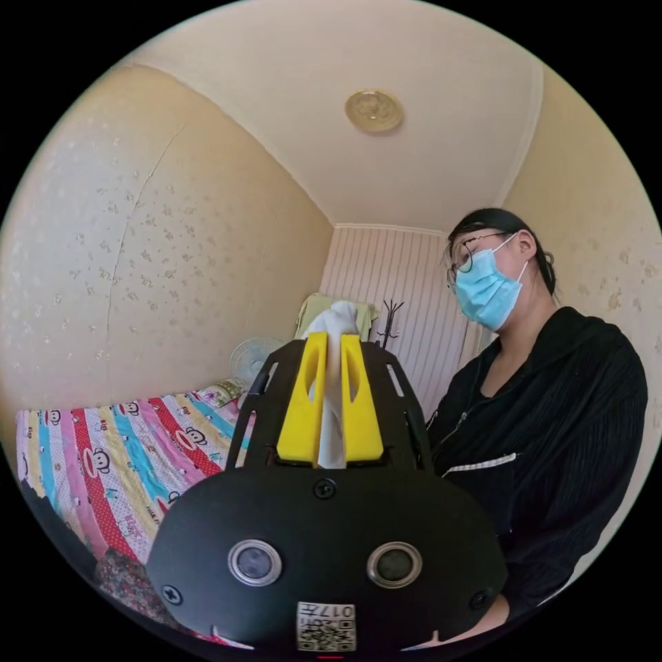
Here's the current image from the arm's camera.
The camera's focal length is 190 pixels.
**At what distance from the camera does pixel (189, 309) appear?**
I'd estimate 135.9 cm.

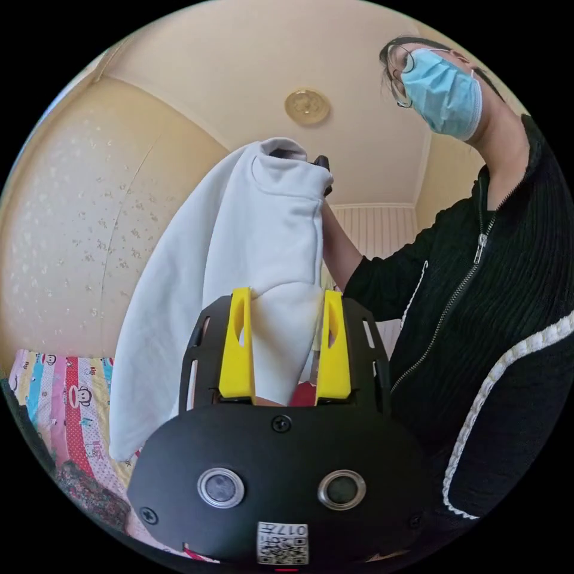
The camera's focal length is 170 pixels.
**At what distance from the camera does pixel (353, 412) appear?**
I'd estimate 4.9 cm.

